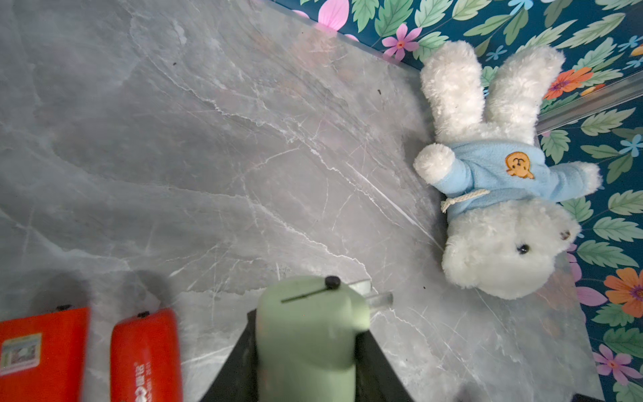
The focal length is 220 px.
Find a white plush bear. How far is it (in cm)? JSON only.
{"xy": [510, 226], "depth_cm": 24.3}
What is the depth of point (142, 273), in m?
0.17
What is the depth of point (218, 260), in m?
0.19
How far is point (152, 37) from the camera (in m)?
0.21
